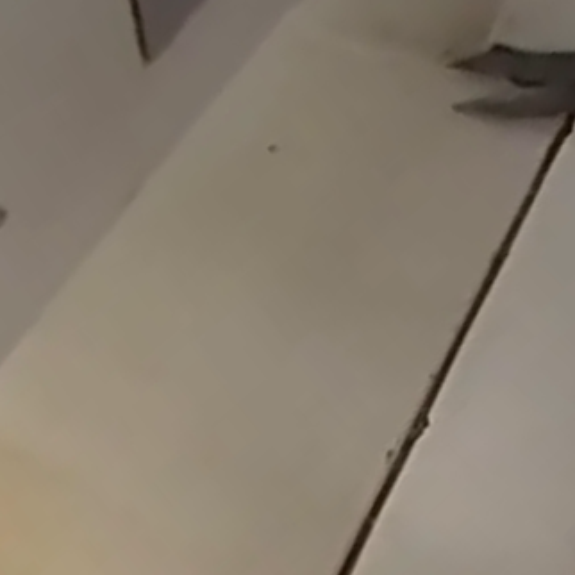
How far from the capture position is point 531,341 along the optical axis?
0.323m

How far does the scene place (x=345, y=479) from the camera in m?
0.308

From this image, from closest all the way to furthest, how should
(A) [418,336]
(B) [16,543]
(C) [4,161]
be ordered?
(C) [4,161]
(B) [16,543]
(A) [418,336]

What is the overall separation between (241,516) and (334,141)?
10.2 cm

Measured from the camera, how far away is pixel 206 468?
0.308 m

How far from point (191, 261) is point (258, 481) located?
58 mm

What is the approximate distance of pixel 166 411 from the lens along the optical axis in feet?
1.025

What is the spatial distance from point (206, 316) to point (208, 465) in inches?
1.46

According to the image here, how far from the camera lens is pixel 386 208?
34.0 centimetres

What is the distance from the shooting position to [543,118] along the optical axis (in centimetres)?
34.9

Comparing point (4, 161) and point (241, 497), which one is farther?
point (241, 497)

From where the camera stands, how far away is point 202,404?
1.033 ft

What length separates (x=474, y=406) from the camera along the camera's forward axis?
0.314 m

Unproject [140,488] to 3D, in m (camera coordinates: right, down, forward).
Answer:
(-0.034, 0.046, 0.303)

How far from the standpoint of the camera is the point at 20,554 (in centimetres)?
29.2

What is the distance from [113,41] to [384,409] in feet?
0.643

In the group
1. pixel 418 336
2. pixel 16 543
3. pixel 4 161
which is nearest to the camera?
pixel 4 161

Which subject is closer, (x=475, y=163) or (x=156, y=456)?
(x=156, y=456)

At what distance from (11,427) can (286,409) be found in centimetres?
6.5

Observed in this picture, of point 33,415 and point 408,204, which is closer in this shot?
point 33,415

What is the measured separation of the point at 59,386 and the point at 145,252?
0.040 metres

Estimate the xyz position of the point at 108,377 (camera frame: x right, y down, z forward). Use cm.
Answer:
(-4.3, 2.1, 31.4)

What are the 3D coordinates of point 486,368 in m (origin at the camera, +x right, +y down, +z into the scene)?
(0.048, 0.019, 0.318)
